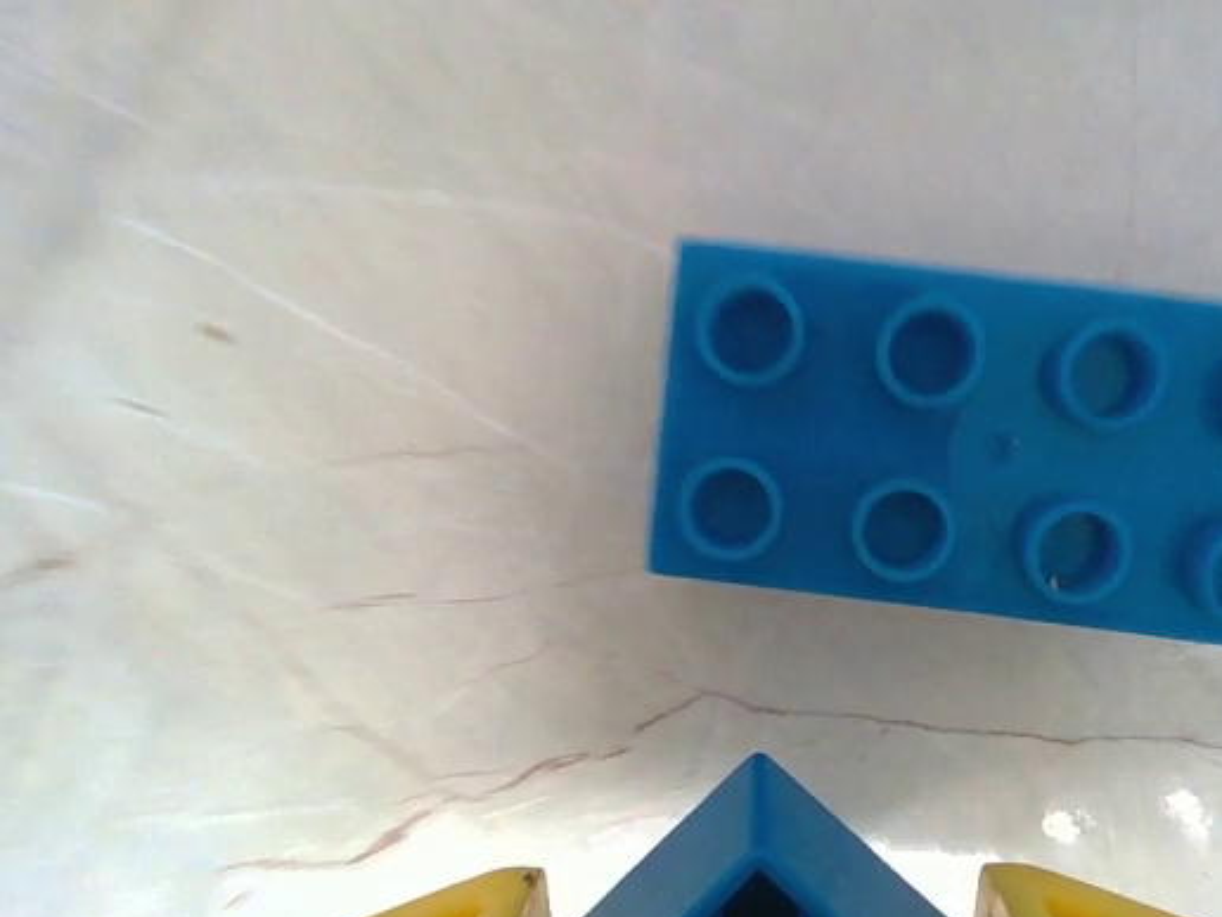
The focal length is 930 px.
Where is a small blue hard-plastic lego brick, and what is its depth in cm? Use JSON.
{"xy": [891, 432], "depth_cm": 8.6}
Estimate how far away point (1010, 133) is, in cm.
9.9
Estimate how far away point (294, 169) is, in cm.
10.4
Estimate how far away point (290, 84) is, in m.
0.10
